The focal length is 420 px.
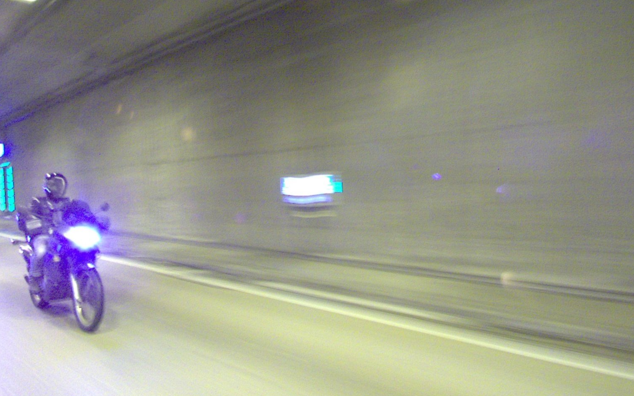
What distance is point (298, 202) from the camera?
7885 mm

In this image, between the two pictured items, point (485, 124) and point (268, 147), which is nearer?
point (485, 124)

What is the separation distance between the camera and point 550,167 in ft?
17.0

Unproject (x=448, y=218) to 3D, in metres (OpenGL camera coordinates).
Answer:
(1.88, -0.28, -6.08)

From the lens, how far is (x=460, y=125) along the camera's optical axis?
19.3ft

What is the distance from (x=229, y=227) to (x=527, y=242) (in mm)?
5941

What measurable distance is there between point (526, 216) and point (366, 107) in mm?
2843

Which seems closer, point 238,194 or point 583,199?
point 583,199

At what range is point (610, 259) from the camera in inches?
192

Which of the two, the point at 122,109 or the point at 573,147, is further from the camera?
the point at 122,109

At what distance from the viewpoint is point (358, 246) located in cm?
701

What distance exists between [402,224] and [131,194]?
8.69 meters

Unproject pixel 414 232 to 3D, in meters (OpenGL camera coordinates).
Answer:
(1.48, -0.50, -6.40)

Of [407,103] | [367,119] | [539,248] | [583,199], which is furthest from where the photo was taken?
[367,119]

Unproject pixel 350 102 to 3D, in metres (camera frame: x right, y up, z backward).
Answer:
(0.55, 1.56, -6.97)

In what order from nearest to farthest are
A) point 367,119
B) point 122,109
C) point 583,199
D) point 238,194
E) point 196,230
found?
point 583,199
point 367,119
point 238,194
point 196,230
point 122,109

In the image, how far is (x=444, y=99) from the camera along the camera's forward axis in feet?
19.5

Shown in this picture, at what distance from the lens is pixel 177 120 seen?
10.3 metres

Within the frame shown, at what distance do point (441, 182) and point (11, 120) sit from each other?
2166 centimetres

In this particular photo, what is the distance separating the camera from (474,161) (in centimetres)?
577

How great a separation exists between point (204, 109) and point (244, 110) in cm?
138

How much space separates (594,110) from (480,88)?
1.32m

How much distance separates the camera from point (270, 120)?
26.9 ft
